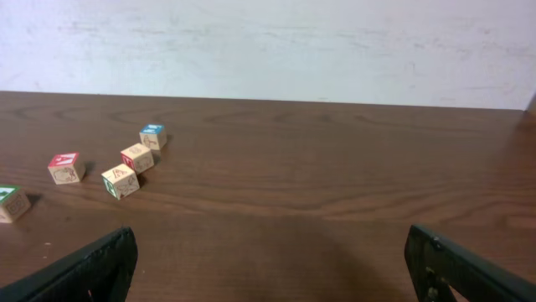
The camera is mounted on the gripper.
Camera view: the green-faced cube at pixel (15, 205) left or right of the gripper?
left
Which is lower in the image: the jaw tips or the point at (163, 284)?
the point at (163, 284)
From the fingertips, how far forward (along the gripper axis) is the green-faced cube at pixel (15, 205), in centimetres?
approx. 18.0 cm
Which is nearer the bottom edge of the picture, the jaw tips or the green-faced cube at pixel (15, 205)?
the jaw tips
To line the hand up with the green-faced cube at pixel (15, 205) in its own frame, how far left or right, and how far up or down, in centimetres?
left by 28.7 cm, down by 11.4 cm
